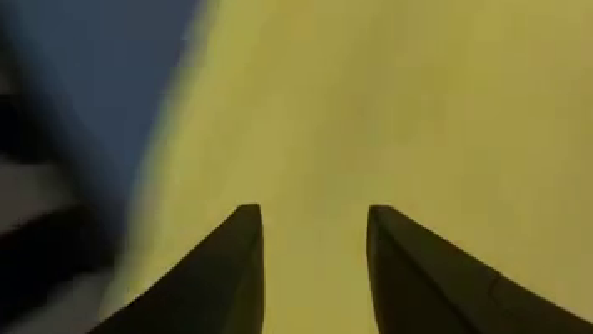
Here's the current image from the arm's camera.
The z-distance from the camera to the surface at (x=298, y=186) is 7.0 inches.
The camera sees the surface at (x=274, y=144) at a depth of 7.1 inches.
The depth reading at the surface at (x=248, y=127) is 7.1 inches.
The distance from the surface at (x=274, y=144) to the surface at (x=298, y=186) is 0.6 inches.
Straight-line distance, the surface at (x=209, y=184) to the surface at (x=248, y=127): 1.0 inches.
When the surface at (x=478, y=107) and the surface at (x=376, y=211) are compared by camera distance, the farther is the surface at (x=478, y=107).
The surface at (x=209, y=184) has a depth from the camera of 7.4 inches.
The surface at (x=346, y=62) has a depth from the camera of 6.6 inches.
